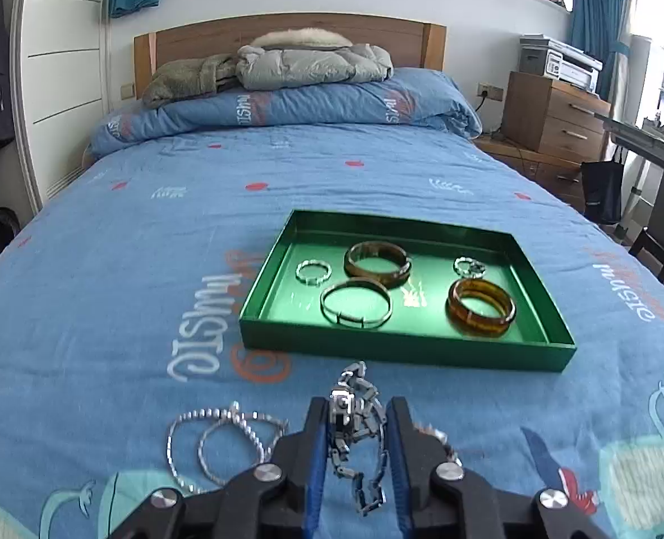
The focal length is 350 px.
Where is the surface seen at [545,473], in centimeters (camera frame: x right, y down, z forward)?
(15.6, 14.5, 18.3)

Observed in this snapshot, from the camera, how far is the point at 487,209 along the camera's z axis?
595 mm

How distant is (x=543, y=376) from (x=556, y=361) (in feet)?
0.063

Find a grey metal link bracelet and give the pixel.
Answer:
[359, 443]

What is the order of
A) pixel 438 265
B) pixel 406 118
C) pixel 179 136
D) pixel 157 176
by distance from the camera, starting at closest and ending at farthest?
pixel 438 265, pixel 157 176, pixel 179 136, pixel 406 118

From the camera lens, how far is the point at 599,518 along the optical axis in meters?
0.145

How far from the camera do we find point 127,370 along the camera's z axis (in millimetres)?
262

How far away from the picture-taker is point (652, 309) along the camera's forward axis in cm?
34.8

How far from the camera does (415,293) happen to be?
14.08 inches

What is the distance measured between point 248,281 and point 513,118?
6.314ft

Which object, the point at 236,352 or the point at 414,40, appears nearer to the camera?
the point at 236,352

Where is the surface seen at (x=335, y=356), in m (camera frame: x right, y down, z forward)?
(0.002, 0.072, 0.280)

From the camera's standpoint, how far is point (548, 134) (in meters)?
1.431

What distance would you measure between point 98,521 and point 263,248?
0.349 meters

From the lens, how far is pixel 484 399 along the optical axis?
24.3cm

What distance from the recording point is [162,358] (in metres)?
0.274

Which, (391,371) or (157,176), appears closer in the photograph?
(391,371)

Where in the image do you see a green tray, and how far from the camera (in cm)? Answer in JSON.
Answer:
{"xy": [404, 345], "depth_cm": 26.5}

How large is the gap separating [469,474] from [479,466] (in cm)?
16.9
